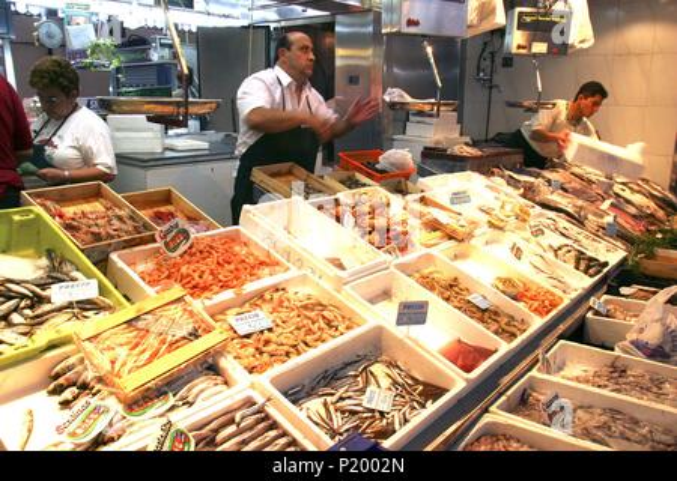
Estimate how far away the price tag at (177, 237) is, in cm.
234.6
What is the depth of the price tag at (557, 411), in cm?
195.7
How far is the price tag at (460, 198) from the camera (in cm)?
368.2
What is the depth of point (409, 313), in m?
2.072
